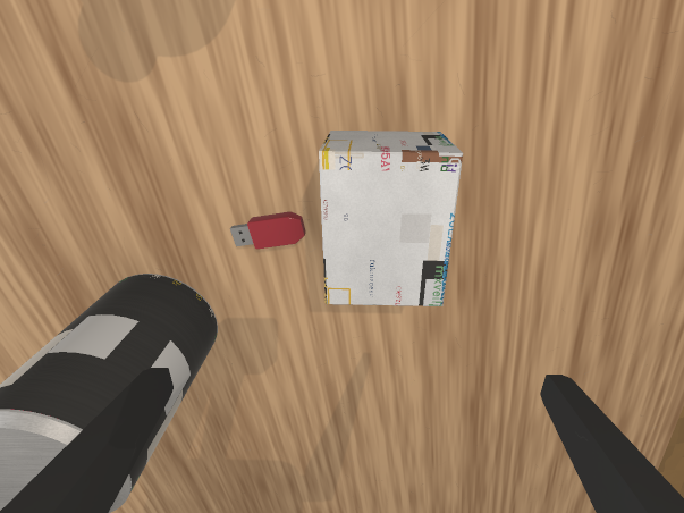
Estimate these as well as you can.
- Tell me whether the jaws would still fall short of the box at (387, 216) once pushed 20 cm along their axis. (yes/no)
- No
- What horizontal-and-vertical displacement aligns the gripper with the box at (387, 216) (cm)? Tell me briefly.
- It needs 1.2 cm right and 0.8 cm up.
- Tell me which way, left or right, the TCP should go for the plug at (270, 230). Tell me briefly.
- The plug at (270, 230)? left.
